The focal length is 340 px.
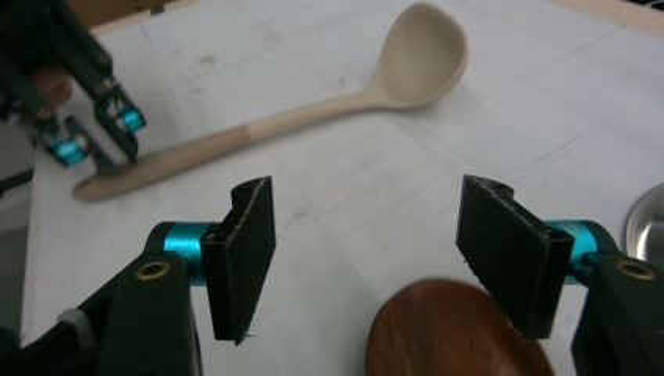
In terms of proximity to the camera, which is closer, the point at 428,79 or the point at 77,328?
the point at 77,328

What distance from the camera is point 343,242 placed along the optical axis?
191mm

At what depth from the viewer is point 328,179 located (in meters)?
0.225

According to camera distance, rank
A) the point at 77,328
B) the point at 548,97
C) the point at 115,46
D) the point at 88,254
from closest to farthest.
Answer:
the point at 77,328
the point at 88,254
the point at 548,97
the point at 115,46

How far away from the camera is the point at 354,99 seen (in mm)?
269

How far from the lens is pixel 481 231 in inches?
3.62

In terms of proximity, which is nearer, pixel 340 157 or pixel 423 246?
pixel 423 246

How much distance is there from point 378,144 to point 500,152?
8.0 cm

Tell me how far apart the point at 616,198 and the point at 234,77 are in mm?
310

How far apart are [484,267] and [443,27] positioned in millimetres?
214

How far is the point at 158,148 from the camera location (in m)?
0.271

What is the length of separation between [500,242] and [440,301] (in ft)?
0.251

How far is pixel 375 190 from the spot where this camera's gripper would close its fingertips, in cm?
10.3

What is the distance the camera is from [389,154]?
0.233 m

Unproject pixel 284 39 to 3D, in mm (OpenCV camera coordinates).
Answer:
(-52, -160, 367)

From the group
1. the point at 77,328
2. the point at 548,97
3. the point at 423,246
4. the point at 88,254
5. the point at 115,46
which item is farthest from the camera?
the point at 115,46

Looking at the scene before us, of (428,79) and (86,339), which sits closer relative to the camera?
(86,339)

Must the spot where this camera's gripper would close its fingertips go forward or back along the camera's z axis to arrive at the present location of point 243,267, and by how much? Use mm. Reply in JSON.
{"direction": "back", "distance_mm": 37}

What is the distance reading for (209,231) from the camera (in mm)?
74

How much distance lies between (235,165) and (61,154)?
102 mm

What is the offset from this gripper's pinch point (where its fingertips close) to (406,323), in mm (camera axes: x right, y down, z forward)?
(23, 50, 34)

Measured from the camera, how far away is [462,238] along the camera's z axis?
106 millimetres

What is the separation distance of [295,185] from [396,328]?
113mm

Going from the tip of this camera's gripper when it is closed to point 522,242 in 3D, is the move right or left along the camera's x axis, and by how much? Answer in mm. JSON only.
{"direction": "right", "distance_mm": 33}

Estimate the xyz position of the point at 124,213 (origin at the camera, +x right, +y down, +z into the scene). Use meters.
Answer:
(-0.140, 0.017, 0.229)

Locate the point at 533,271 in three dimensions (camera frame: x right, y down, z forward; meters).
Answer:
(0.043, 0.018, 0.072)

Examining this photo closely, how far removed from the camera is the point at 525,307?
0.246 feet
